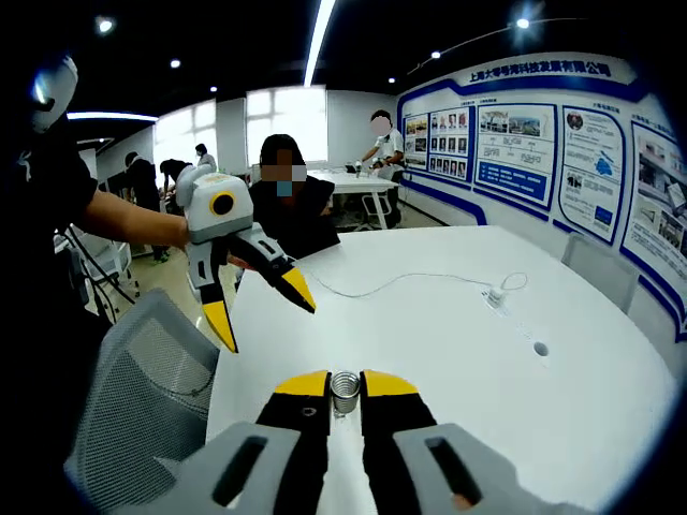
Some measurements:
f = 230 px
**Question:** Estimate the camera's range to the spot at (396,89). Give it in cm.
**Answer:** The depth is 368.1 centimeters.

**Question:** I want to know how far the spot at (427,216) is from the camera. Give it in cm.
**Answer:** I'd say 379.6 centimeters.

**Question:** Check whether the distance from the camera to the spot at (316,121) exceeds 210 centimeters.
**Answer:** yep

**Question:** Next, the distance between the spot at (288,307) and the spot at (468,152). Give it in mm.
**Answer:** The distance is about 3015 millimeters.

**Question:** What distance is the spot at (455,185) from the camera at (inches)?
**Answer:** Maybe 111.3 inches.

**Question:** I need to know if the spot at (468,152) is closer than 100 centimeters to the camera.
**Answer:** nope

